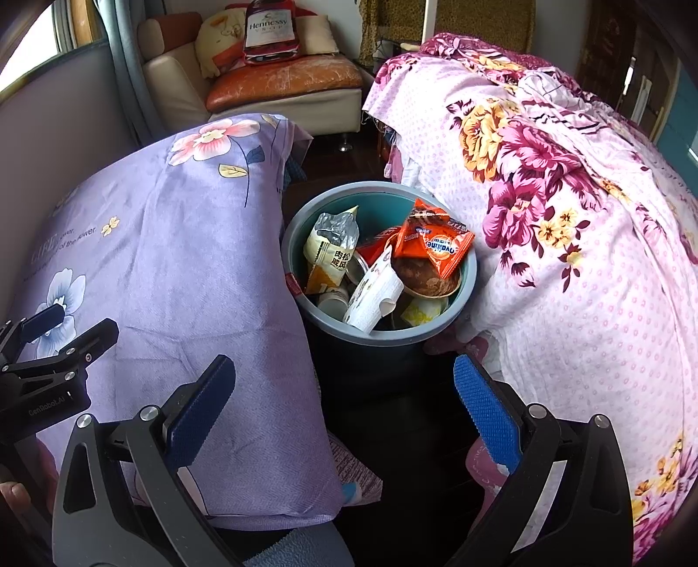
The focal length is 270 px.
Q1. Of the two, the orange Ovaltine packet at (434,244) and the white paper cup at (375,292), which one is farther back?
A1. the orange Ovaltine packet

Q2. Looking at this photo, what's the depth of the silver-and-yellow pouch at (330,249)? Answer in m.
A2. ~0.308 m

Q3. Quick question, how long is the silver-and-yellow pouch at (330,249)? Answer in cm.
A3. ~9.9 cm

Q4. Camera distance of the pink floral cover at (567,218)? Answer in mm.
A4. ~201 mm

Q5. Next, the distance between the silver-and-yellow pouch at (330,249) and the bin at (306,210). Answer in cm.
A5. ~7.4 cm

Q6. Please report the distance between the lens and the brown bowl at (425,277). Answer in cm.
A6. ~33.7 cm

